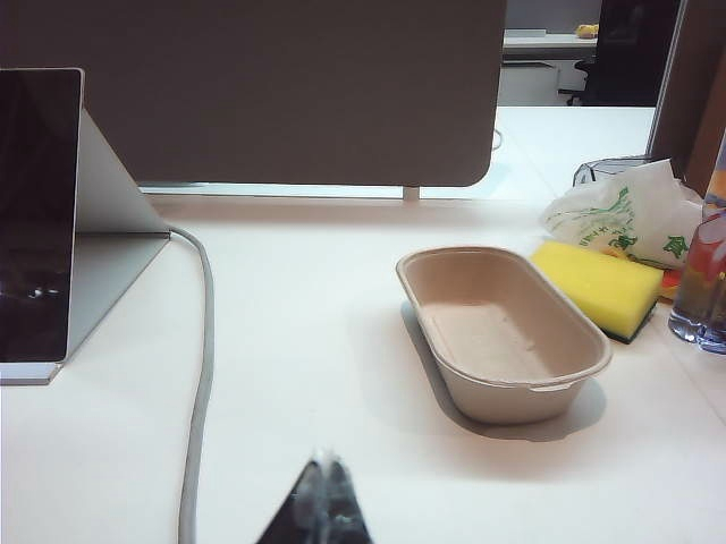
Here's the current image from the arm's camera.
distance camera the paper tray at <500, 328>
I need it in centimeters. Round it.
Looks like 42 cm.
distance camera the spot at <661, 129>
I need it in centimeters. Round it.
Looks like 63 cm.
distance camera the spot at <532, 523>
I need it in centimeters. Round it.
Looks like 26 cm.
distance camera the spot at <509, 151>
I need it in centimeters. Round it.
Looks like 92 cm.
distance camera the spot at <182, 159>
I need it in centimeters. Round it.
Looks like 68 cm.
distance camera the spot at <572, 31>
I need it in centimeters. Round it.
Looks like 356 cm.
